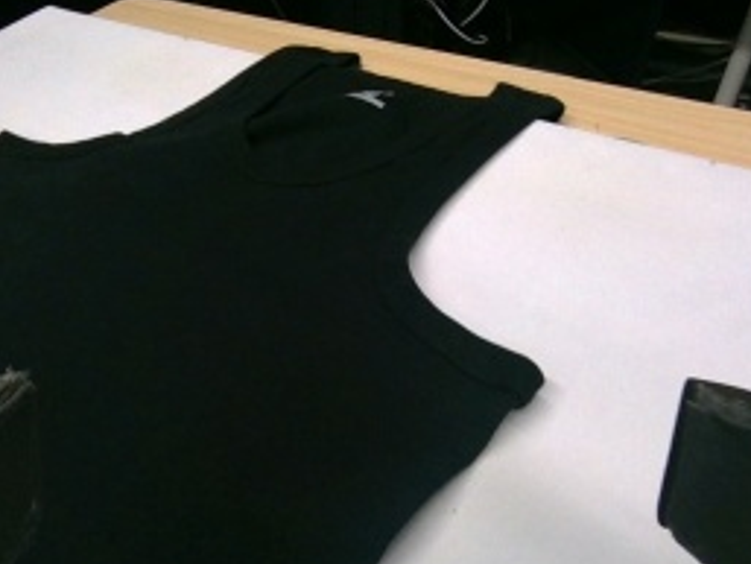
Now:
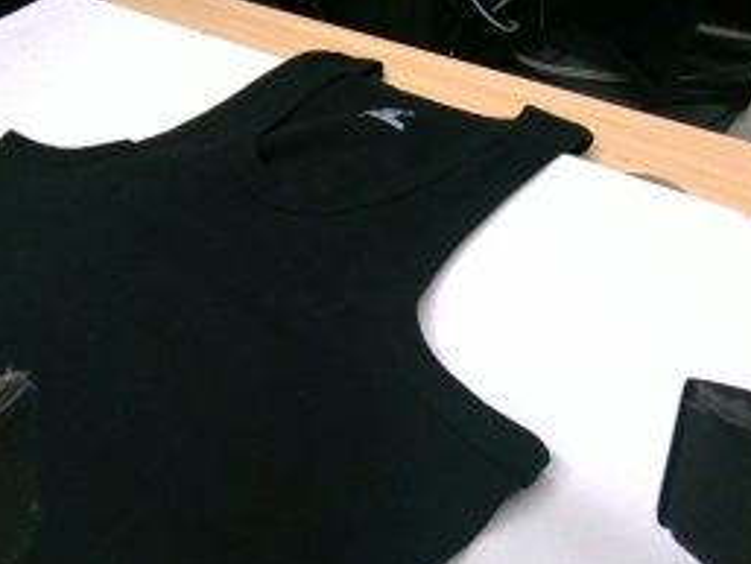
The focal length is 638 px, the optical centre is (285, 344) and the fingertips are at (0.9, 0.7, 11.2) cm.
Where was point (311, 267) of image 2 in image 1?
[303, 231]
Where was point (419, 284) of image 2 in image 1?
[408, 240]
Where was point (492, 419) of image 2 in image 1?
[486, 349]
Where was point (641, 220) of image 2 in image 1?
[615, 172]
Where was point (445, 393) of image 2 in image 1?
[439, 330]
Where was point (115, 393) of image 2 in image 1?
[117, 357]
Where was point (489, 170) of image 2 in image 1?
[468, 138]
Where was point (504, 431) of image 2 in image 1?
[497, 358]
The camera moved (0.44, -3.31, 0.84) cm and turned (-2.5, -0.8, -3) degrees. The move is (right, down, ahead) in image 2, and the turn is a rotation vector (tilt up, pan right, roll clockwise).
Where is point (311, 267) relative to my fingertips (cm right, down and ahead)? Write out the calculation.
In image 1: (303, 231)
Lens distortion: small
With the camera's turn undone = (303, 231) rotated by (2.5, 0.8, 3) degrees = (319, 203)
Disparity in y = 203 − 267 = -64 px
Pixels from centre = 203 − 344 = -141 px
Depth = (focal length × move down − pixels from centre × move ahead) ÷ disparity = (638 × (-3.31) − (-141) × 0.84) ÷ (-64) = (-2111.78 − (-118.44)) ÷ (-64) = -1993.34 ÷ (-64) = 31.1 cm
Right of the camera = (x − centre x) × depth ÷ focal length = (311 − 285) × 31.1 ÷ 638 = 1.3 cm
Down from the camera = (y − centre y) × depth ÷ focal length = (267 − 344) × 31.1 ÷ 638 = -3.8 cm
Offset = (right, down, depth) − fingertips = (1.3, -3.8, 31.1) − (0.9, 0.7, 11.2) = (0.4, -4.5, 19.9) cm
Between the fingers? no
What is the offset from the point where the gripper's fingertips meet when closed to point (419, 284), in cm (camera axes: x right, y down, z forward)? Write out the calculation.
In image 1: (408, 240)
Lens distortion: small
With the camera's turn undone = (408, 240) rotated by (2.5, 0.8, 3) degrees = (424, 218)
Disparity in y = 218 − 284 = -66 px
Pixels from centre = 218 − 344 = -126 px
Depth = (focal length × move down − pixels from centre × move ahead) ÷ disparity = (638 × (-3.31) − (-126) × 0.84) ÷ (-66) = (-2111.78 − (-105.84)) ÷ (-66) = -2005.94 ÷ (-66) = 30.4 cm
Right of the camera = (x − centre x) × depth ÷ focal length = (419 − 285) × 30.4 ÷ 638 = 6.4 cm
Down from the camera = (y − centre y) × depth ÷ focal length = (284 − 344) × 30.4 ÷ 638 = -2.9 cm
Offset = (right, down, depth) − fingertips = (6.4, -2.9, 30.4) − (0.9, 0.7, 11.2) = (5.5, -3.6, 19.2) cm
Between the fingers? no
